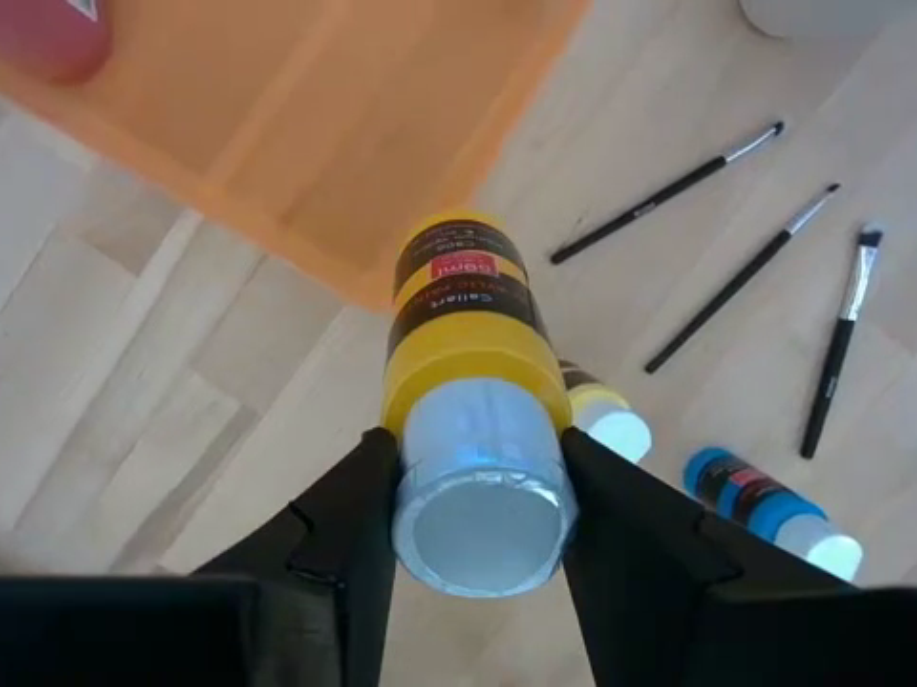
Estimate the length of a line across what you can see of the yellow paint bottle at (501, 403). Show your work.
True size ≈ 3.2 cm
Endpoints: (382, 410), (569, 400)
Size in the image = √((569 − 382)² + (410 − 400)²) = 187 px
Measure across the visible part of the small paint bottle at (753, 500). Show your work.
True size ≈ 10.0 cm
Endpoints: (689, 461), (858, 565)
Size in the image = √((858 − 689)² + (565 − 461)²) = 198 px
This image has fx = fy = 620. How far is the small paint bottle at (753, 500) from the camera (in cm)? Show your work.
Depth = focal length × true size / size in the image = 620 × 10.0 / 198 = 31.3 cm
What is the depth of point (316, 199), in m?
0.316
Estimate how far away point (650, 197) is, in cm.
32.5
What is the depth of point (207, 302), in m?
0.322
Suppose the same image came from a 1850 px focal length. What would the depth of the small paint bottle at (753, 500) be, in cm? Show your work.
Depth = focal length × true size / size in the image = 1850 × 10.0 / 198 = 93.4 cm
